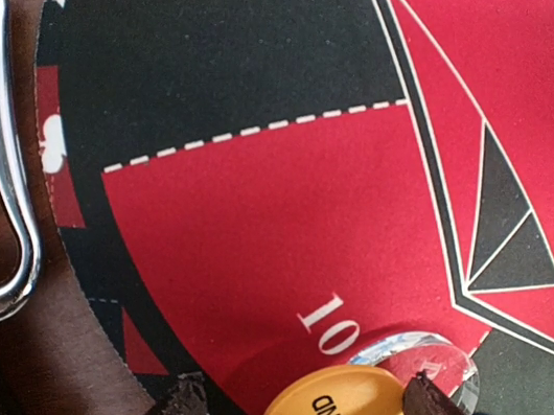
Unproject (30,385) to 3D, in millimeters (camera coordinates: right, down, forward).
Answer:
(-85, 59, 89)

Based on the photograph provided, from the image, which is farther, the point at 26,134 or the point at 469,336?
the point at 469,336

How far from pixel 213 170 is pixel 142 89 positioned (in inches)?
1.17

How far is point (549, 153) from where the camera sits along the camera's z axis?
10.7cm

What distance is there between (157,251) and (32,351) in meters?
0.058

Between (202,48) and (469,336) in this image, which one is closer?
(202,48)

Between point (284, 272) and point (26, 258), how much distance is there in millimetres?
72

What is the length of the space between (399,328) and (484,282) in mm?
36

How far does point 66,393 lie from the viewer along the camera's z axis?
0.091 metres

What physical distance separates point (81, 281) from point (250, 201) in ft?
0.175

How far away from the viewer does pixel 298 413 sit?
0.087 m

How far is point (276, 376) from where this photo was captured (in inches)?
3.86

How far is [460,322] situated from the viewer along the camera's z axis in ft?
0.349

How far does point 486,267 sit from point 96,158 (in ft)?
0.418

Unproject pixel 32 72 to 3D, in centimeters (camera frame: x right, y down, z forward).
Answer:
(-7.2, -4.0, 8.2)

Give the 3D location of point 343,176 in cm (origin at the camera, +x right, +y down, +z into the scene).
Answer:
(1.8, -0.9, 9.6)

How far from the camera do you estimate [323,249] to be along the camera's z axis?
9.7 cm

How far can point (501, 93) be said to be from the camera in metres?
0.101

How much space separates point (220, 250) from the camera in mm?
93

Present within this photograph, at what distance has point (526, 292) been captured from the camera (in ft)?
0.363
